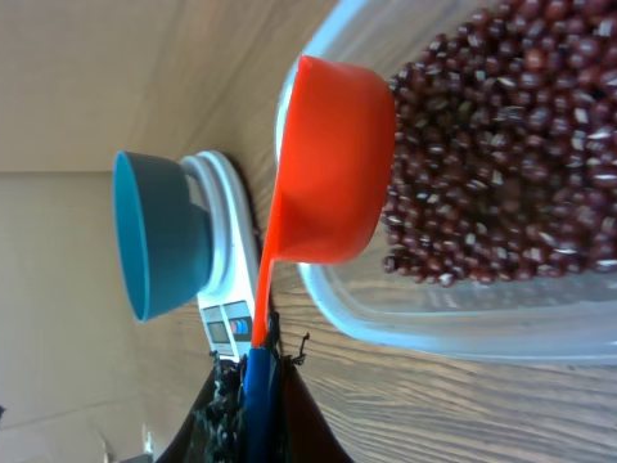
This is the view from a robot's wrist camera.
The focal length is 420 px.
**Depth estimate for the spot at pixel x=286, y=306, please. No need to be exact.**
Approx. 35 centimeters

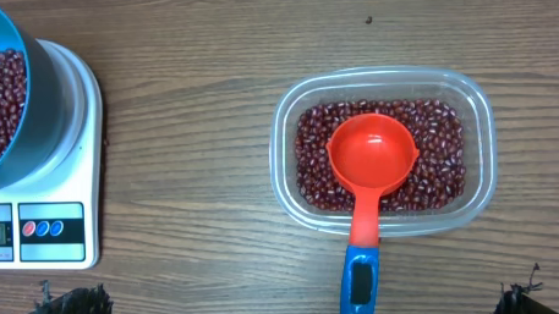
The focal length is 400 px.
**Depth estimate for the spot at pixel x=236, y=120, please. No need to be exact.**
Approx. 38 centimeters

